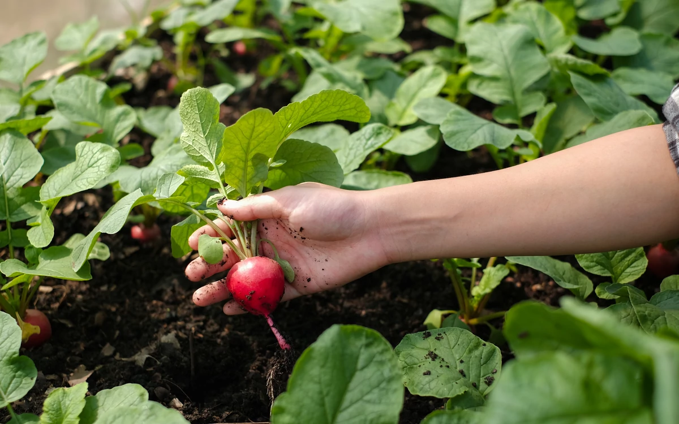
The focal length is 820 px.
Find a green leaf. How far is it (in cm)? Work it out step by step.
Location: (448, 363)
Endpoints: (396, 356), (501, 366)
Size in pixels = sqrt((501 - 396)^2 + (366 - 356)^2) = 105 px
Physical size ≈ 9.0 cm
Depth = focal length * physical size / size in pixels = 820 * 9.0 / 105 = 70.3 cm
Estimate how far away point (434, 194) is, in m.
0.758
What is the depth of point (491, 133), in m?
0.880
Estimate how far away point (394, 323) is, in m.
0.856
